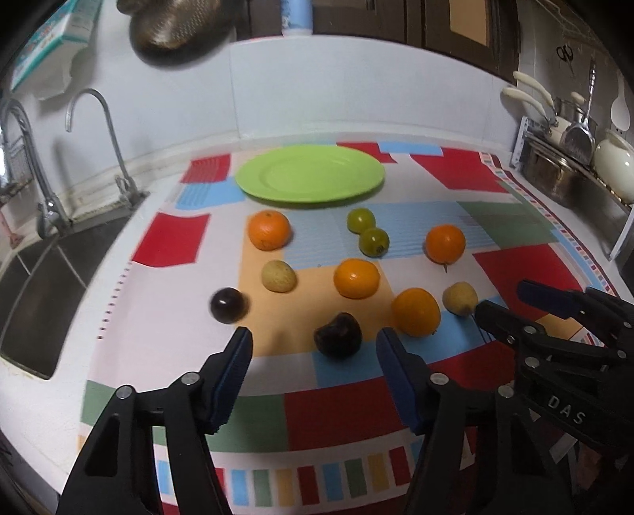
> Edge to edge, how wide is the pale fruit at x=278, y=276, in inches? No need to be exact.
1 inch
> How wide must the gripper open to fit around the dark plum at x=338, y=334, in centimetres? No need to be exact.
3 centimetres
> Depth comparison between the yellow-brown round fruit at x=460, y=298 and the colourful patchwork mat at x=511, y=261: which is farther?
the colourful patchwork mat
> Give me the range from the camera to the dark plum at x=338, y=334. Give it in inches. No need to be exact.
6 inches
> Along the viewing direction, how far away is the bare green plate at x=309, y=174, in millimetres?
353 millimetres
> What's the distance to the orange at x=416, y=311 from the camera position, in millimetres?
150 millimetres
